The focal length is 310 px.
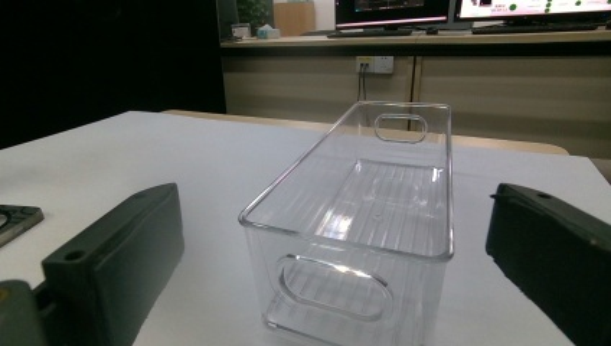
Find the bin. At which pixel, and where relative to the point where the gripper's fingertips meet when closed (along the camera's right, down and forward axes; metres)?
(360,216), offset (0.042, 0.034, 0.172)

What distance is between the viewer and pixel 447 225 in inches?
5.65

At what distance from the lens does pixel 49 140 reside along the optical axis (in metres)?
0.530

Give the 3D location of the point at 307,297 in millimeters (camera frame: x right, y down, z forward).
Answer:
(1, 68, 170)

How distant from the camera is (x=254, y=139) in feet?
1.584

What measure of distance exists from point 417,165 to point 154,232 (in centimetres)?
33.2

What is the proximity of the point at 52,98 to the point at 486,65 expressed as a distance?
178.2 cm

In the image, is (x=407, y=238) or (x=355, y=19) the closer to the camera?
(x=407, y=238)

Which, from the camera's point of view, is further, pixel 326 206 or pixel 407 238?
pixel 326 206

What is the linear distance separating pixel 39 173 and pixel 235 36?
1864 mm

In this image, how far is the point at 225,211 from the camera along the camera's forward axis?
0.301 meters

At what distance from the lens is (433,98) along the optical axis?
145.6 cm

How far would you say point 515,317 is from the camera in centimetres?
18.4

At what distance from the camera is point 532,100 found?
1.307m

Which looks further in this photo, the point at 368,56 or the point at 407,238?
the point at 368,56

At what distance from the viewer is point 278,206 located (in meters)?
0.199

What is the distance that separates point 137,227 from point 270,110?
1.775 metres

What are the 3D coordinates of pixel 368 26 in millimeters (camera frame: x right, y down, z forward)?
(357, -822, 1761)
